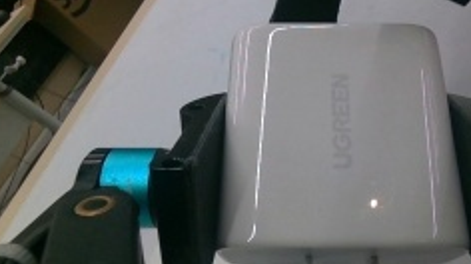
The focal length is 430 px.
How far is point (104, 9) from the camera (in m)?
2.835
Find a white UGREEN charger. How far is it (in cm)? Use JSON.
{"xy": [344, 199], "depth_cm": 8.2}
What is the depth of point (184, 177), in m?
0.072
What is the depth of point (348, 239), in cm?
8.0
